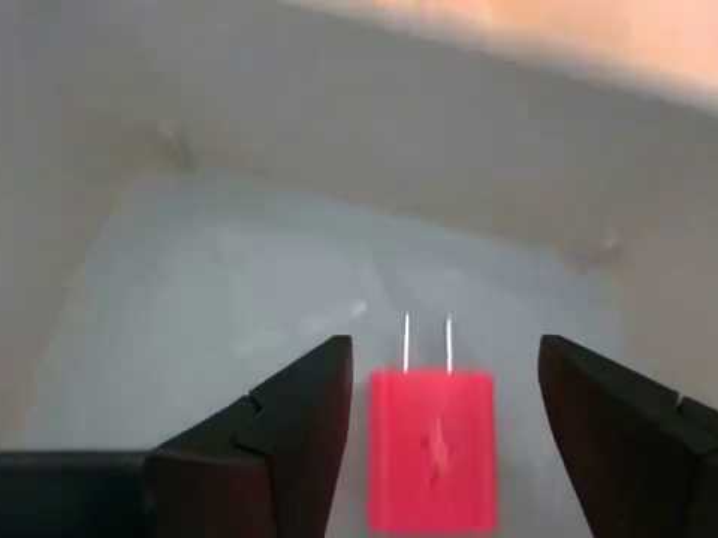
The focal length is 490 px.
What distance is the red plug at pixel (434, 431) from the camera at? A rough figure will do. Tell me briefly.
Looks like 113 millimeters.
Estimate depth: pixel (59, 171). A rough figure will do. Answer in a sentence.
I'd estimate 171 millimeters.
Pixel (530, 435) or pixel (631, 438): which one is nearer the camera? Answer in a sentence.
The nearer one is pixel (631, 438).
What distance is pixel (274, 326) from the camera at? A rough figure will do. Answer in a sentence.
The camera is 162 millimeters from pixel (274, 326).
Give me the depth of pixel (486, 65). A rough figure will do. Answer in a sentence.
It's roughly 108 millimeters from the lens.
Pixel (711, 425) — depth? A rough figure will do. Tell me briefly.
60 millimeters.
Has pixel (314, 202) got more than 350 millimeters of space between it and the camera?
No
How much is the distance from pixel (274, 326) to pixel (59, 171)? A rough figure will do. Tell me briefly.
Around 90 millimeters.
